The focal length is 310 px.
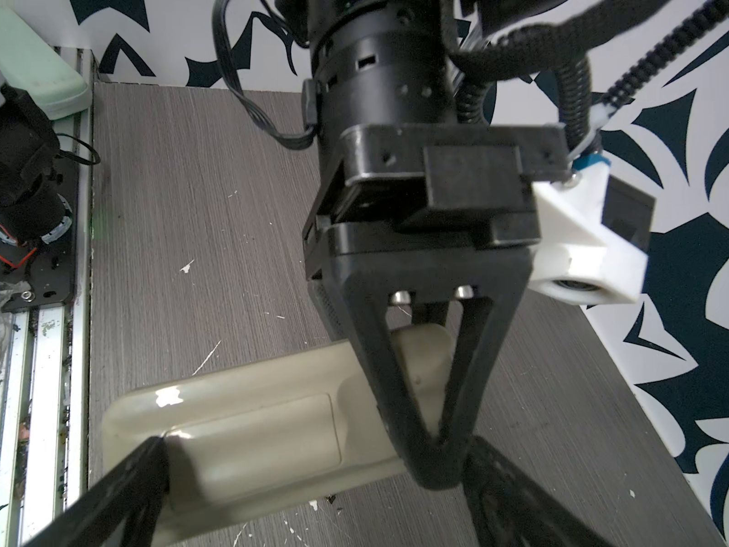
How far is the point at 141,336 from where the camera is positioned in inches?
11.71

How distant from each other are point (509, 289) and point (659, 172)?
581mm

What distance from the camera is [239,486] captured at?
0.292 feet

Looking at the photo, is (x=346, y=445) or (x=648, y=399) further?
(x=648, y=399)

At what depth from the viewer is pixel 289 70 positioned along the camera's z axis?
0.600m

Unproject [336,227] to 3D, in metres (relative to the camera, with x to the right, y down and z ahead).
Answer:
(-0.009, -0.012, 0.087)

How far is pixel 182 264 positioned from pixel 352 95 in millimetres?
329

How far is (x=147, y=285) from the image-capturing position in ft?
1.055

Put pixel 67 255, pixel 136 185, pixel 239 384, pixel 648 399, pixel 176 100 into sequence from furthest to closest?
pixel 648 399
pixel 176 100
pixel 136 185
pixel 67 255
pixel 239 384

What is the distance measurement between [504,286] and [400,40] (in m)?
0.083

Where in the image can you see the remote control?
(230, 426)

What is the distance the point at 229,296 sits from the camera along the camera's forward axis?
1.162 feet

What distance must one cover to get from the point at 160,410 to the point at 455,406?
94 mm

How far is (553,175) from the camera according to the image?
0.092 m

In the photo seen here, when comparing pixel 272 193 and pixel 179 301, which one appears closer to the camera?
pixel 179 301

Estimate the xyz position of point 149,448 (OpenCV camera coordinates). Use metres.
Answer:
(-0.060, 0.046, 0.077)

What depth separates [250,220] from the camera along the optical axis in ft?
1.351

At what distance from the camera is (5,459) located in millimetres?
214
